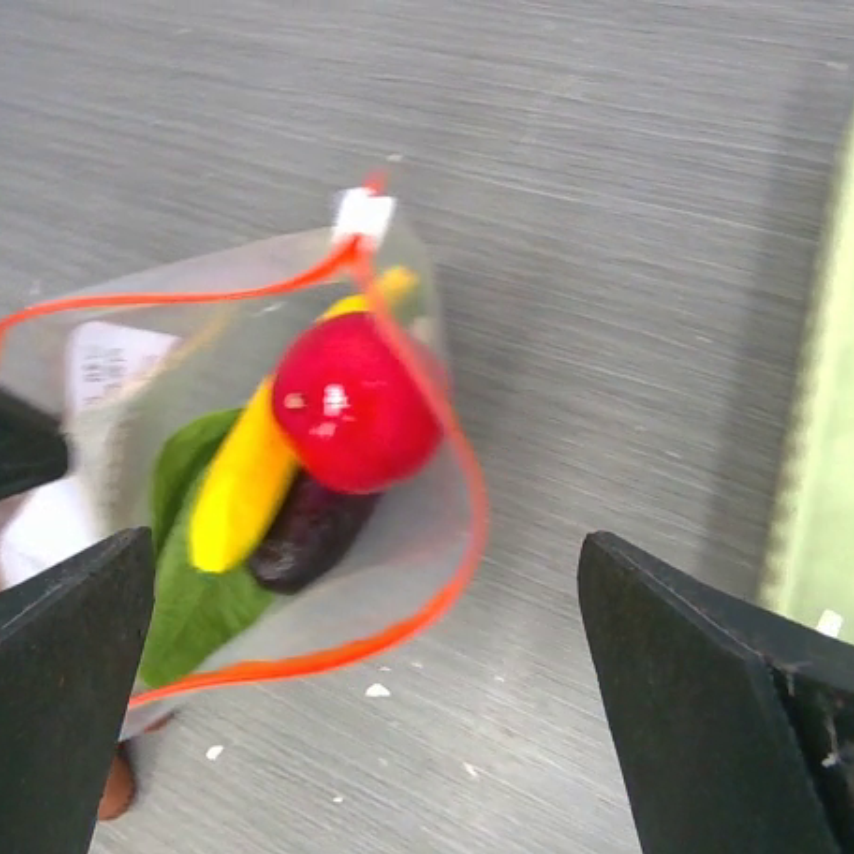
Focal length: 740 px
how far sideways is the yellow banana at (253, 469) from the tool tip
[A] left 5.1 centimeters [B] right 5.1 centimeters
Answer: [A]
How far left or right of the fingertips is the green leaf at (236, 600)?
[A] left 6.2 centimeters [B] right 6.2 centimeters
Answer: [A]
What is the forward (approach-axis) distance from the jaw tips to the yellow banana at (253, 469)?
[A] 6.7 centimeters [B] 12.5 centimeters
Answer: [B]
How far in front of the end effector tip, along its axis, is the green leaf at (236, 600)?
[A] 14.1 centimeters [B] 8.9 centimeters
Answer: [B]
